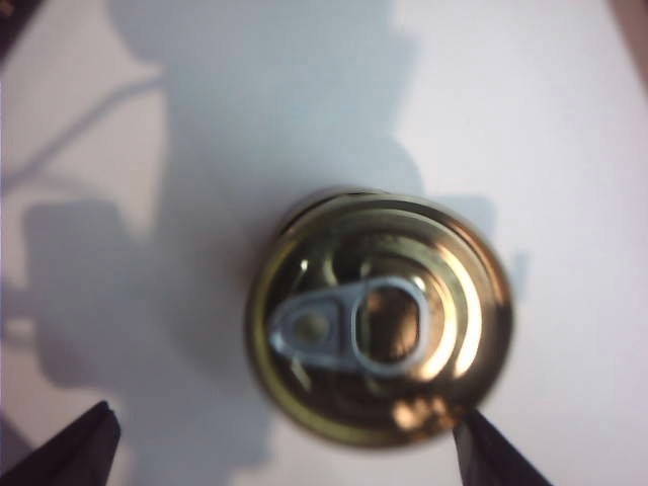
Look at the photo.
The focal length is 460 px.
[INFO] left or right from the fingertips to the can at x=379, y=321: right
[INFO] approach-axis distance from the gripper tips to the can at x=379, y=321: 0.3 in
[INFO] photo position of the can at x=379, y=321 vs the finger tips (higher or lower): higher
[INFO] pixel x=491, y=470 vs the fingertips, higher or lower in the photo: lower
